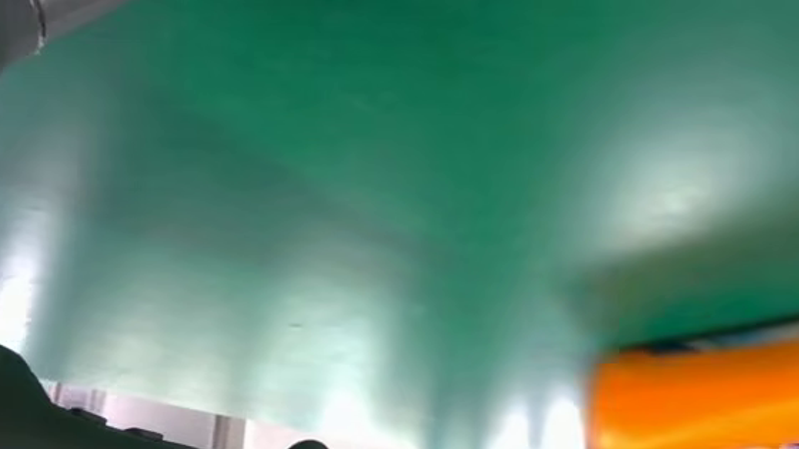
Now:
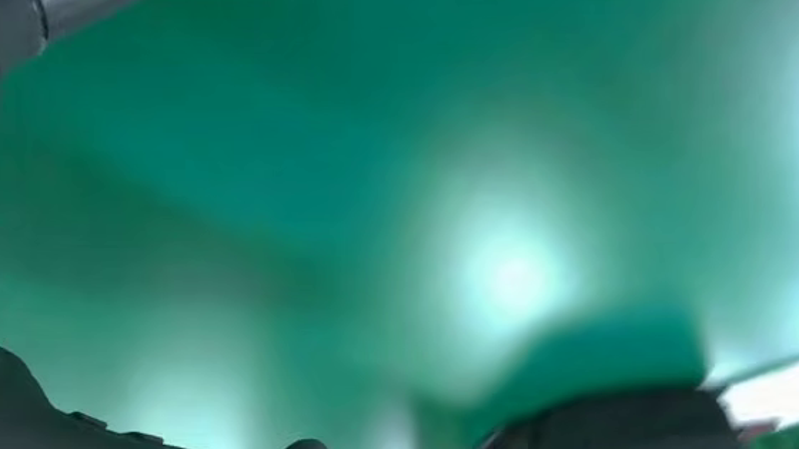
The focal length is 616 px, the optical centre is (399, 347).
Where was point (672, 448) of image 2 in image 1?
out of view
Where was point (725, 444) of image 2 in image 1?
out of view
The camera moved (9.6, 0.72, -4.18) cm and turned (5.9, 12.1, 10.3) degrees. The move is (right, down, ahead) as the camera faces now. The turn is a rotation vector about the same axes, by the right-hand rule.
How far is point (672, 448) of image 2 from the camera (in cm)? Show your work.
In image 1: out of view, so can't triangulate
Depth by eye ~ 58.7 cm
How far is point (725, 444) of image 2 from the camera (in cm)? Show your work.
In image 1: out of view, so can't triangulate
Depth by eye ~ 60.5 cm
